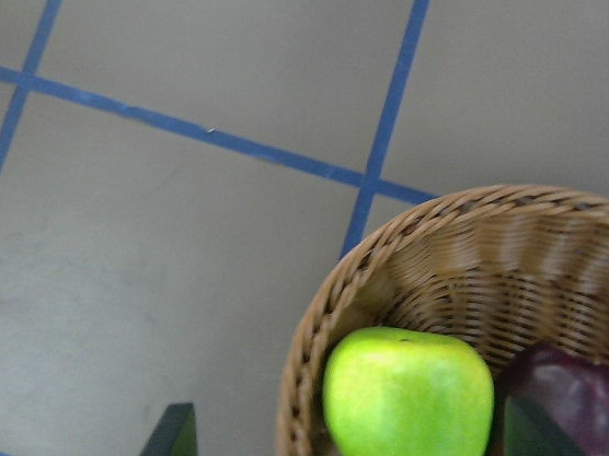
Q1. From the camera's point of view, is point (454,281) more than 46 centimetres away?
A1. no

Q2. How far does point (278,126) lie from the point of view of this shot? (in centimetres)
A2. approximately 32.6 centimetres

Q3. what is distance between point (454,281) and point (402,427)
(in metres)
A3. approximately 0.099 metres

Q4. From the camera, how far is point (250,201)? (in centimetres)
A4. approximately 32.3 centimetres

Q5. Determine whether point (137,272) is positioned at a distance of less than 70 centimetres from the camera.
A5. yes

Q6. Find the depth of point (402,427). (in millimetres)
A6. approximately 232 millimetres

